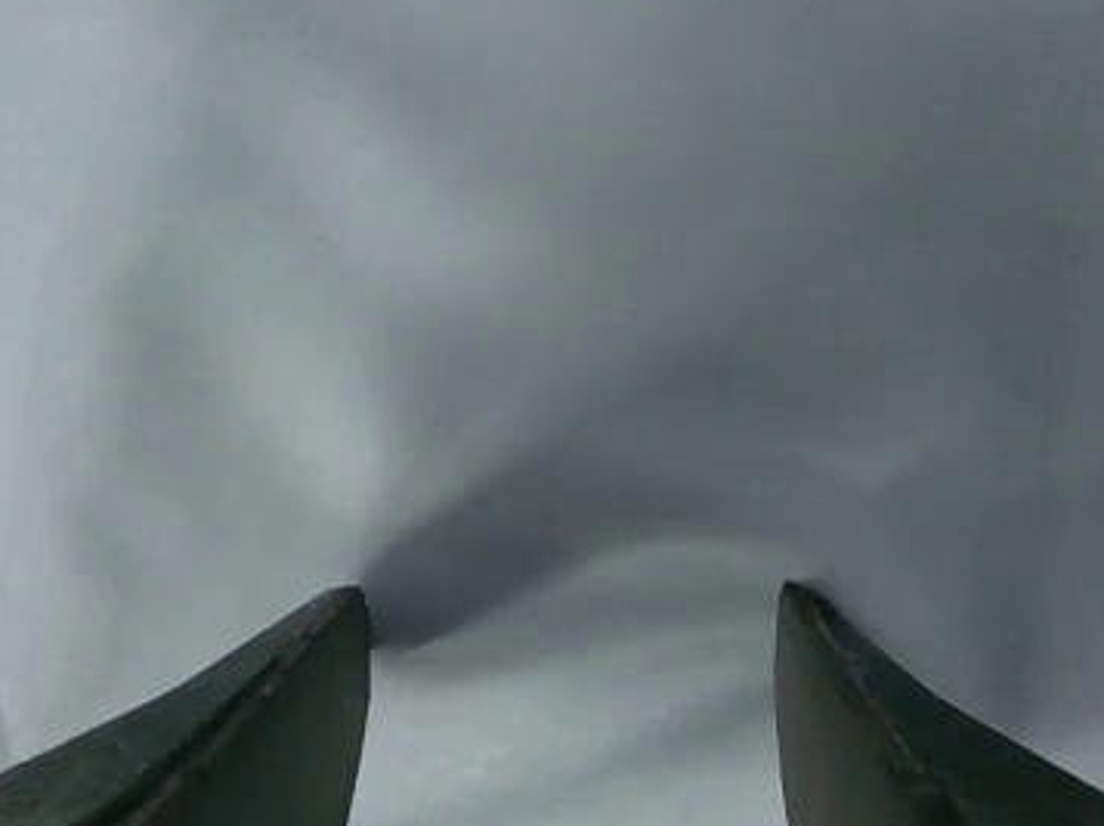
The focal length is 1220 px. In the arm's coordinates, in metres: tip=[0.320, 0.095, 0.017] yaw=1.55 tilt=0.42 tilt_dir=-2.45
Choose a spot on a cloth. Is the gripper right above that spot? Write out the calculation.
Cloth: at (558, 190)
Where the gripper would land: (591, 580)
Offset right in the image ≈ -0.003 m
Offset up in the image ≈ 0.052 m
Image right, in the arm's axes = (cos(yaw), sin(yaw)) = (cos(1.55), sin(1.55)) = (0.021, 1.000)
Image up, in the arm's axes = (-sin(yaw), cos(yaw)) = (-1.000, 0.021)
Move = offset right × image right + offset up × image up = -0.003 × (0.021, 1.000) + 0.052 × (-1.000, 0.021) = (-0.052, -0.002) m
Goal = tip + move = (0.320, 0.095) + (-0.052, -0.002) = (0.268, 0.093) m
Length of the move = √((-0.052)² + (-0.002)²) = 0.052 m
Lined up (within 0.02 m)? 0.052 ≥ 0.02, so no
